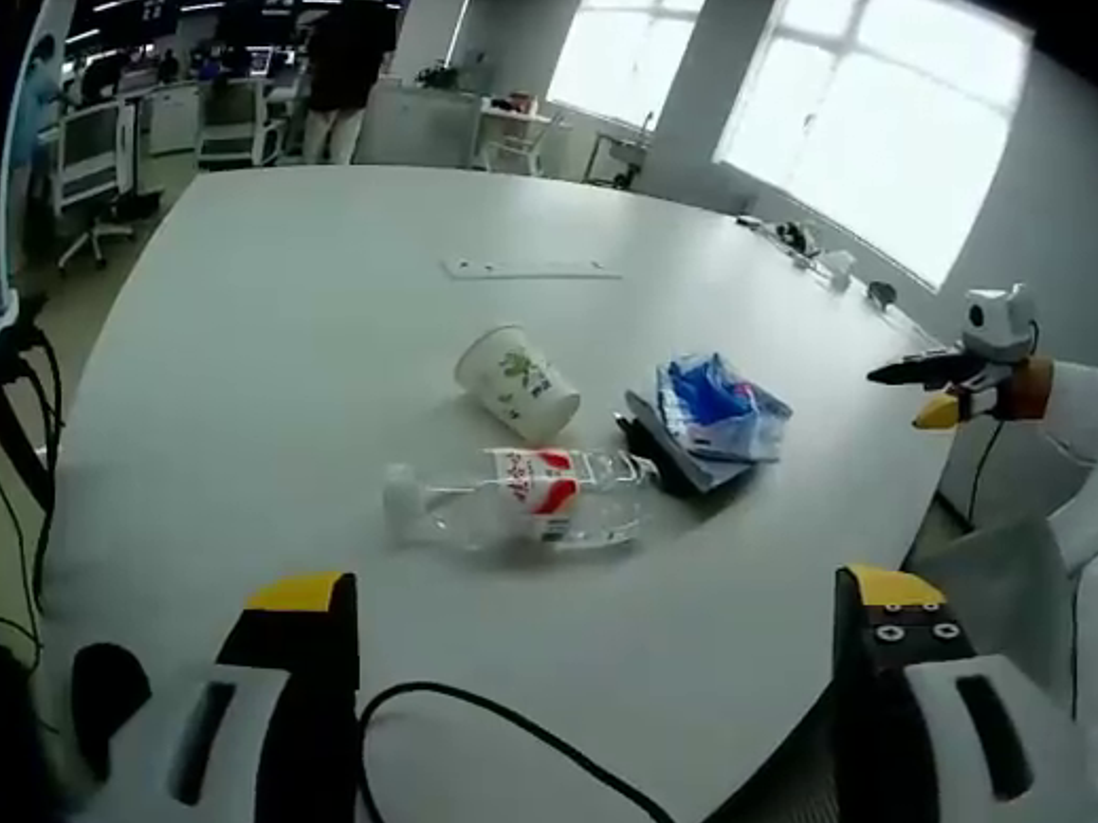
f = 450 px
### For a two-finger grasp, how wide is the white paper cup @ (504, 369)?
5.8 centimeters

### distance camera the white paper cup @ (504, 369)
Close to 33.0 centimeters.

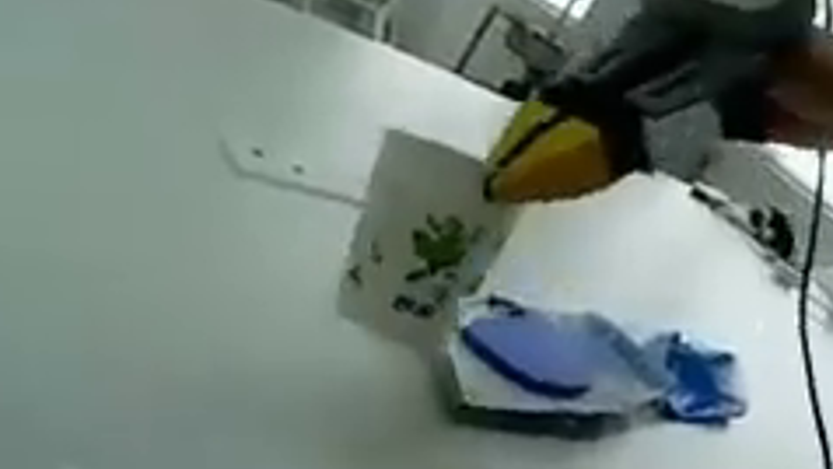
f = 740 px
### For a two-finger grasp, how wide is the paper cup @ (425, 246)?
5.8 centimeters

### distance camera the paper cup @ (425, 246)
Close to 29.8 centimeters.

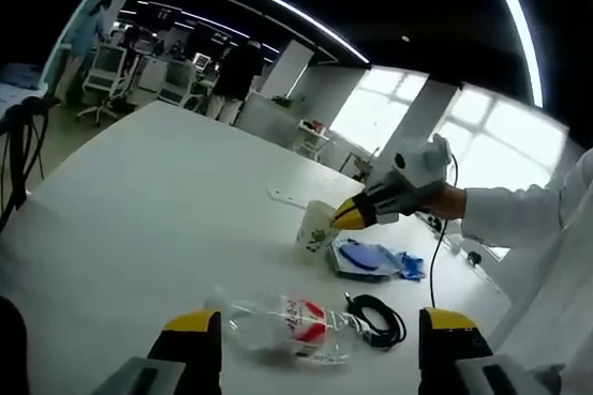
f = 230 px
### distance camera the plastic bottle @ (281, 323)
Close to 17.9 centimeters.

